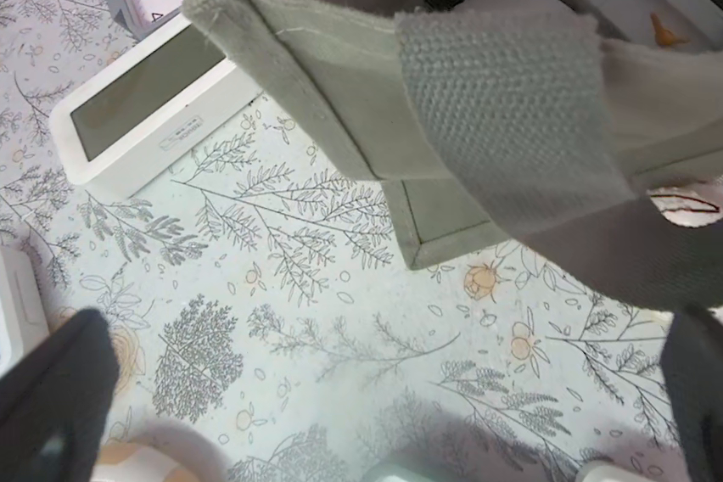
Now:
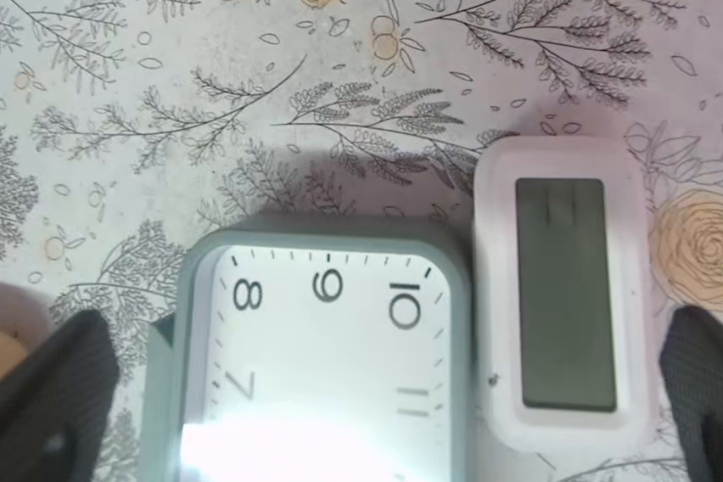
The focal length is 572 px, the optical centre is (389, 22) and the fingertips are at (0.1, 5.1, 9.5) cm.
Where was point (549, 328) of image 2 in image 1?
out of view
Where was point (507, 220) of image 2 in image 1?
out of view
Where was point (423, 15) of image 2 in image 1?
[552, 333]
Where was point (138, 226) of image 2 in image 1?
[309, 426]
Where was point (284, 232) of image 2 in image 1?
[433, 480]
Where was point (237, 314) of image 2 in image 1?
out of view
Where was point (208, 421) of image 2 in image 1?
out of view
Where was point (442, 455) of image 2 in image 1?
out of view
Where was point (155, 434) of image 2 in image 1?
out of view
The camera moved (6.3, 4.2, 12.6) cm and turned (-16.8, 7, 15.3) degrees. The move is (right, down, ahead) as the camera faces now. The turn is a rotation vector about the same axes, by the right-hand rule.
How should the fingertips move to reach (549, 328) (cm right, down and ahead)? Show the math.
Same point in image 1: out of view, so can't triangulate
Depth ≈ 18.3 cm
Right of the camera ≈ 5.1 cm
Down from the camera ≈ 9.2 cm
Offset = (right, down, depth) - fingertips = (5.1, 9.2, 18.3) - (0.1, 5.1, 9.5) = (5.0, 4.1, 8.8) cm
Would the fingertips close on that exact spot? no
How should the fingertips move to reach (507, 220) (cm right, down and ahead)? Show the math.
Same point in image 1: out of view, so can't triangulate
Depth ≈ 19.0 cm
Right of the camera ≈ 3.9 cm
Down from the camera ≈ 6.1 cm
Offset = (right, down, depth) - fingertips = (3.9, 6.1, 19.0) - (0.1, 5.1, 9.5) = (3.8, 1.0, 9.5) cm
Would the fingertips close on that exact spot? no
